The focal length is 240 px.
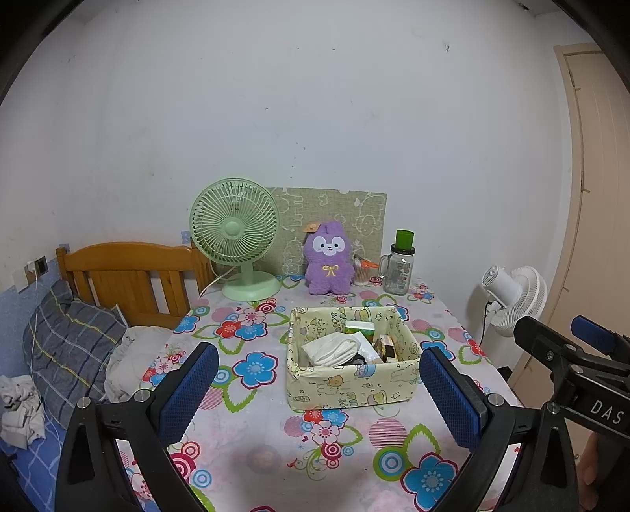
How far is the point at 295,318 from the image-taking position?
418 millimetres

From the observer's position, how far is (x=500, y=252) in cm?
82.0

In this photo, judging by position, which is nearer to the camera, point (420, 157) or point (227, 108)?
point (227, 108)

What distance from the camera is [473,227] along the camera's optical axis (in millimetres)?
777

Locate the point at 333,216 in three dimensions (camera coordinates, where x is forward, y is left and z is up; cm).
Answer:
(75.4, -5.0, 18.6)

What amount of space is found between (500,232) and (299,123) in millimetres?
877

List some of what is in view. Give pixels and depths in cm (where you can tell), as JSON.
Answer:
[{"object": "plaid pillow", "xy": [67, 339]}, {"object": "green lid", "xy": [404, 240], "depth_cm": 65.0}, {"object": "white folded cloth", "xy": [333, 349], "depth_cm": 34.0}, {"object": "purple plush bunny", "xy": [328, 263], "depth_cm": 67.9}, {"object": "white floor fan", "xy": [512, 295], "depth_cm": 67.4}, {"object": "green desk fan", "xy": [236, 236], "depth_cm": 52.8}]

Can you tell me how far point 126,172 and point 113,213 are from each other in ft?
0.578

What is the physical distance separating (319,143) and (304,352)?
59.6 cm

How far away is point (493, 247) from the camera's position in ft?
2.657

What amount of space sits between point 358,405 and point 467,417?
0.312 metres

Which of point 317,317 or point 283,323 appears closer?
point 317,317

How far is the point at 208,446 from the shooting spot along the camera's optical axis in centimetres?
25.3

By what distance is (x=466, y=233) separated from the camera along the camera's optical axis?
78.6 centimetres

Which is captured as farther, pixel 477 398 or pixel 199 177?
pixel 199 177

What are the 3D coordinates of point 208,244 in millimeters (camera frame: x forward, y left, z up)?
(537, 261, 73)

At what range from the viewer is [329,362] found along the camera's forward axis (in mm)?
328

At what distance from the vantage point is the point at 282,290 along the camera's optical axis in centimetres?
70.7
